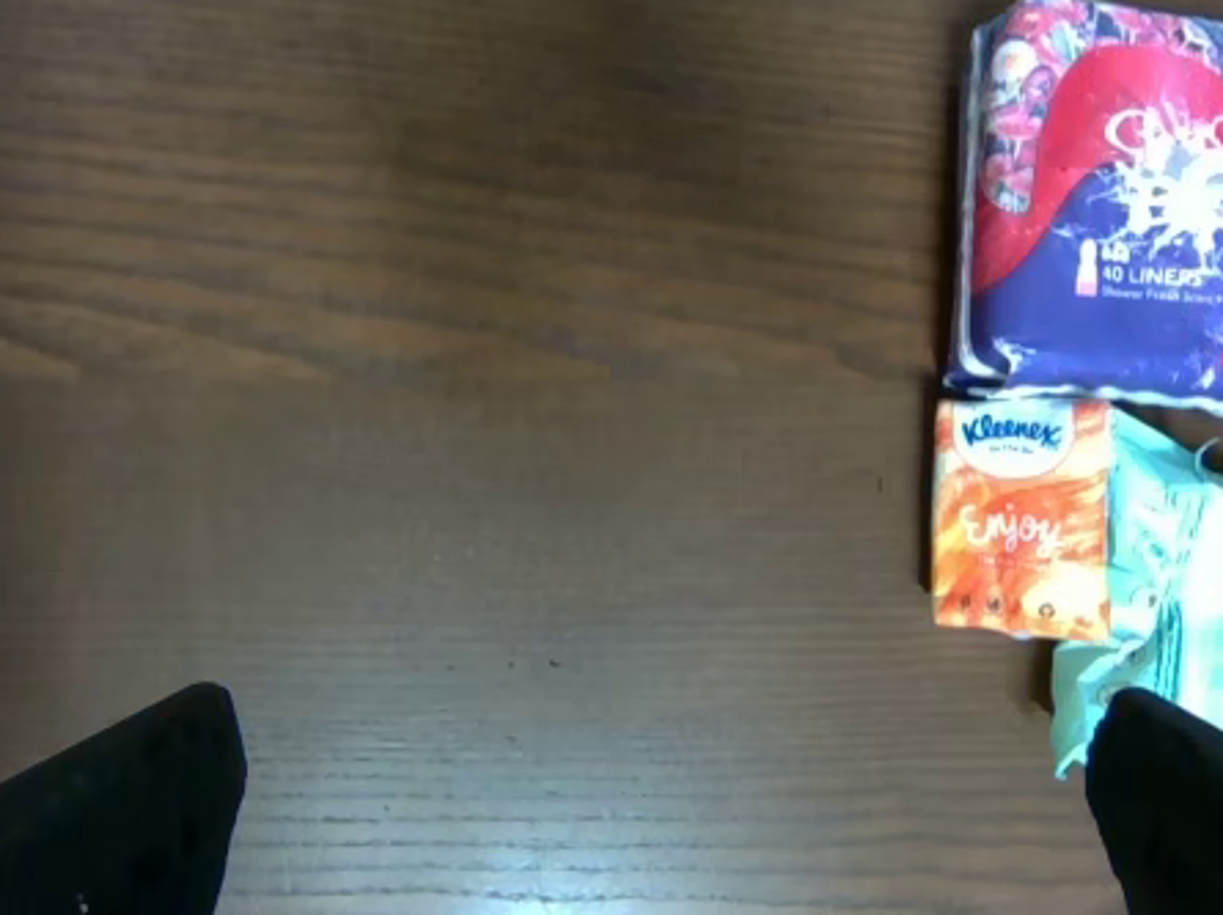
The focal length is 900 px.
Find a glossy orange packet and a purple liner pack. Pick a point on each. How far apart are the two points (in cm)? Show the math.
Glossy orange packet: at (1023, 449), depth ≈ 28.0 cm
Purple liner pack: at (1163, 201), depth ≈ 26.4 cm
Offset in the image plane ≈ 8.2 cm
Depth offset = 28.0 - 26.4 = 1.6 cm
Straight-line distance = √(offset in the image plane² + depth offset²) = √(8.2² + 1.6²) = 8.4 cm
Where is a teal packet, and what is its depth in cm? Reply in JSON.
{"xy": [1199, 526], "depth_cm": 28.6}
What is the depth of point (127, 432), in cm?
27.1
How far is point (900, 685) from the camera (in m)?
0.303
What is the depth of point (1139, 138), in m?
0.265
